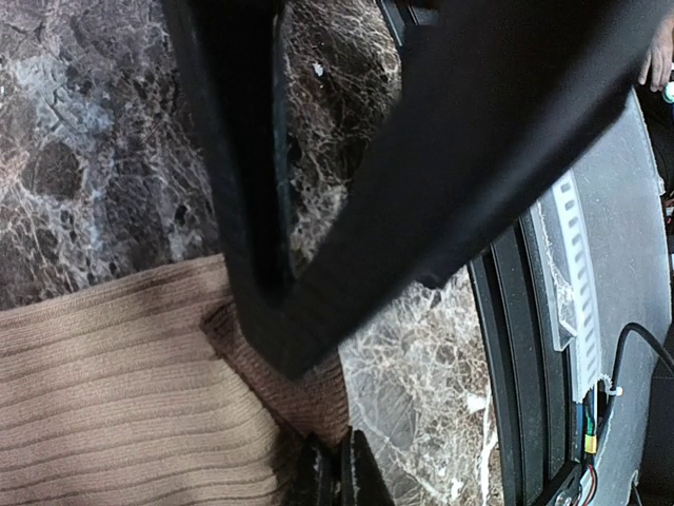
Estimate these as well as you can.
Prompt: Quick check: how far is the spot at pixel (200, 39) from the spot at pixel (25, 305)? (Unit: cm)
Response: Roughly 7.6 cm.

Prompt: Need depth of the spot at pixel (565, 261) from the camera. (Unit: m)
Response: About 0.177 m from the camera.

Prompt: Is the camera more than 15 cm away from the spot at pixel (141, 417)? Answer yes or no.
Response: No.

